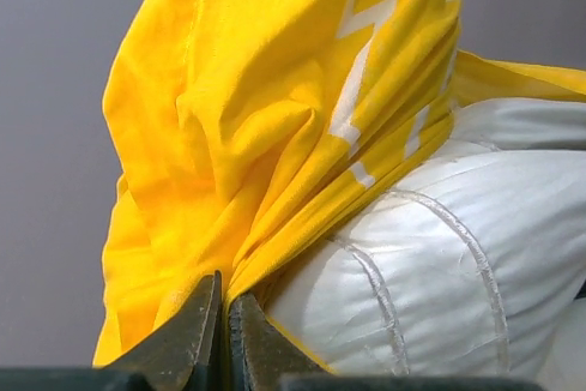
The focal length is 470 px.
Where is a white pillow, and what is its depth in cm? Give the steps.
Position in the image: (449, 278)
Edges: (408, 176), (550, 333)
Size in pixels = √((550 − 408)² + (333 − 176)²) = 212 px
True size ≈ 7.5 cm
Distance = focal length × true size ÷ size in pixels = 470 × 7.5 ÷ 212 = 16.6 cm
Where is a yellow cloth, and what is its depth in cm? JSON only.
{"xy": [282, 85], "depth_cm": 15.0}
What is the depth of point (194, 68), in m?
0.161
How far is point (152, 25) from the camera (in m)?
0.171
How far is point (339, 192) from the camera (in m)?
0.154
